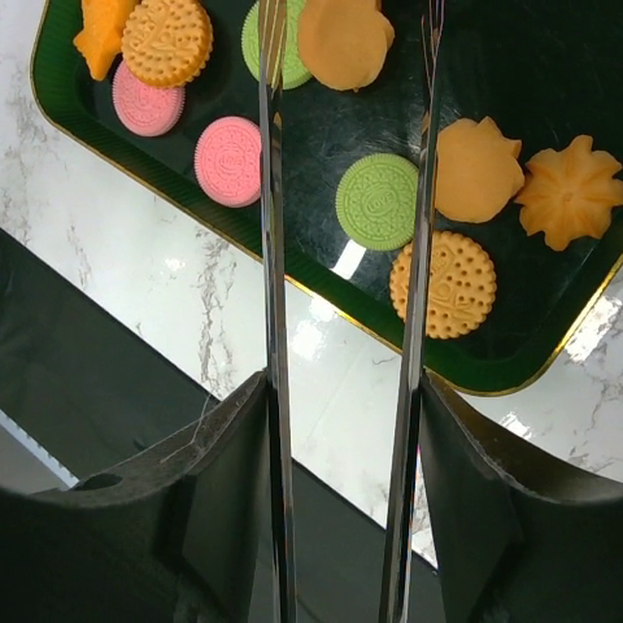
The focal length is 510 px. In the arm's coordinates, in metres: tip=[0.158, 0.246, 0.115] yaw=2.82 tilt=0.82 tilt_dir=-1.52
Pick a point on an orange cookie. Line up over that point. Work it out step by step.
Orange cookie: pixel (166, 38)
Where the gripper would land: (419, 334)
Offset right in the image ≈ -0.126 m
Offset up in the image ≈ 0.145 m
Image right, in the arm's axes = (cos(yaw), sin(yaw)) = (cos(2.82), sin(2.82)) = (-0.949, 0.316)
Image up, in the arm's axes = (-sin(yaw), cos(yaw)) = (-0.316, -0.949)
Move = offset right * image right + offset up * image up = -0.126 * (-0.949, 0.316) + 0.145 * (-0.316, -0.949) = (0.074, -0.177) m
New position = tip + move = (0.158, 0.246) + (0.074, -0.177) = (0.232, 0.069) m
Distance to move = sqrt(0.074^2 + (-0.177)^2) = 0.192 m
Already lined up (within 0.02 m)? 0.192 >= 0.02, so no
